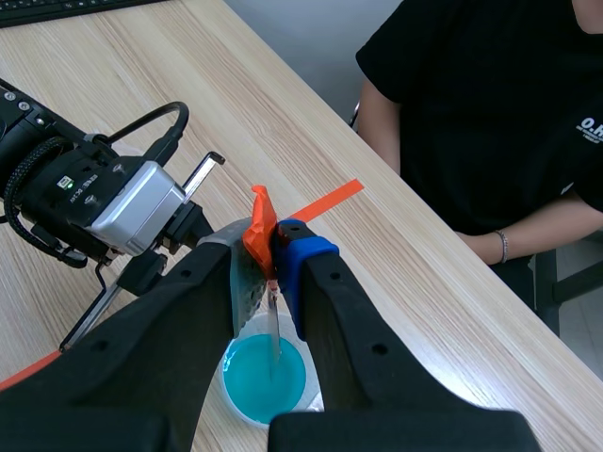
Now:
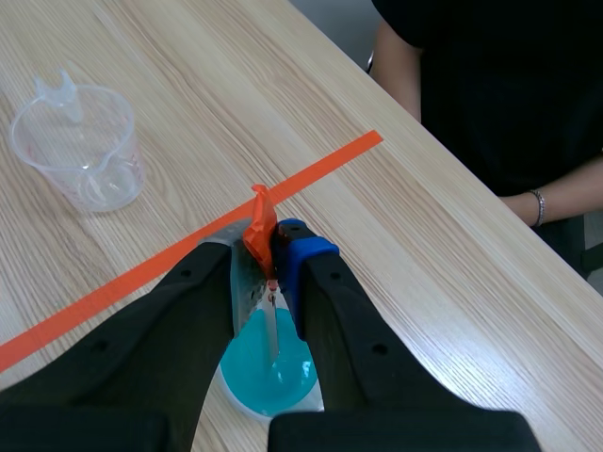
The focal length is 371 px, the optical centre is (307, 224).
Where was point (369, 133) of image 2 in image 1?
[352, 181]
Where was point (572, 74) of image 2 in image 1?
[525, 135]
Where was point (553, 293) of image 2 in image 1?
[507, 324]
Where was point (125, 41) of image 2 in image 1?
[142, 97]
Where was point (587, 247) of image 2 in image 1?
[558, 279]
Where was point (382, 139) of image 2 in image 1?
[363, 187]
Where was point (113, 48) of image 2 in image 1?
[132, 103]
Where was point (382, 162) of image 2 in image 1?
[363, 207]
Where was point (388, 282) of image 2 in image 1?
hidden
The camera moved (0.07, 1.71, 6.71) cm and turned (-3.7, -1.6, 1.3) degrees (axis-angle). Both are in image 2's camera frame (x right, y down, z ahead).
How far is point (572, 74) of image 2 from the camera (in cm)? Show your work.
Match in image 1: (525, 135)
Lens distortion: small
Without the rotation = (525, 135) rotated by (3.7, 1.6, -1.3) degrees = (541, 102)
Disparity in x = 541 - 572 = -31 px
Pixels from centre = 541 - 307 = 234 px
Depth = (focal length * move right - pixels from centre * move ahead) / disparity = (371 * 0.07 - 234 * 6.71) / (-31) = (25.97 - 1570.14) / (-31) = -1544.17 / (-31) = 49.8 cm
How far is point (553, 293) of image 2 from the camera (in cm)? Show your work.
Match in image 1: (507, 324)
Lens distortion: small
Without the rotation = (507, 324) rotated by (3.7, 1.6, -1.3) degrees = (519, 295)
Disparity in x = 519 - 553 = -34 px
Pixels from centre = 519 - 307 = 212 px
Depth = (focal length * move right - pixels from centre * move ahead) / disparity = (371 * 0.07 - 212 * 6.71) / (-34) = (25.97 - 1422.52) / (-34) = -1396.55 / (-34) = 41.1 cm
